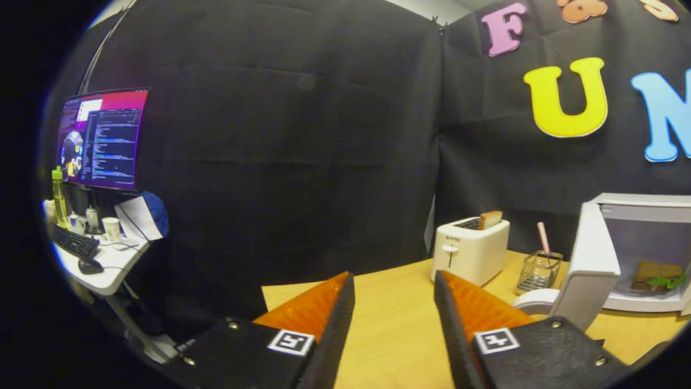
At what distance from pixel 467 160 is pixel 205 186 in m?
1.00

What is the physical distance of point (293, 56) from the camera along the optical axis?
79.4 cm

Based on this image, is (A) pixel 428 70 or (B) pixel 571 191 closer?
(B) pixel 571 191

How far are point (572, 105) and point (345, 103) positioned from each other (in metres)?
0.81

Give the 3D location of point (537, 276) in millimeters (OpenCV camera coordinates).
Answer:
(380, 208, 357)

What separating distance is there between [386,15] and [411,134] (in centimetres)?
75.2

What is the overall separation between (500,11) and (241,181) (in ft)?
4.54

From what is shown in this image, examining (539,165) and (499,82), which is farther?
(499,82)

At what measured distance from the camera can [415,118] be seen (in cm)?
97.2

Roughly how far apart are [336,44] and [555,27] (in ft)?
2.95

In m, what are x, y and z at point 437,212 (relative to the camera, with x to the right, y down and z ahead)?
(0.414, 0.099, 1.041)

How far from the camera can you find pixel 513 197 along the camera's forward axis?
67.9 cm

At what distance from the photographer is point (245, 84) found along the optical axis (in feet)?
2.48

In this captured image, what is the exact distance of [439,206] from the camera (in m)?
1.03

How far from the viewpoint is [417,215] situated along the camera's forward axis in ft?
3.34

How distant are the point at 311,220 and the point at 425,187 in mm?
505

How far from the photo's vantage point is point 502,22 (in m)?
0.63

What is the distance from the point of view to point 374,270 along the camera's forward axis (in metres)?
1.01

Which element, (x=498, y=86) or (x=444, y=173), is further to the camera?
(x=444, y=173)

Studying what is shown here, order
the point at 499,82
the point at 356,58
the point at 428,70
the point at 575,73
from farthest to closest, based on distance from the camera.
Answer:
the point at 428,70, the point at 356,58, the point at 499,82, the point at 575,73

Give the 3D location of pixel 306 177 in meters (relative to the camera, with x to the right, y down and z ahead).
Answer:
(-0.144, -0.068, 0.881)

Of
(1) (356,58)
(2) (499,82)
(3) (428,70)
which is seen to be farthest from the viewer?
(3) (428,70)

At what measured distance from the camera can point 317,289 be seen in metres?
0.13
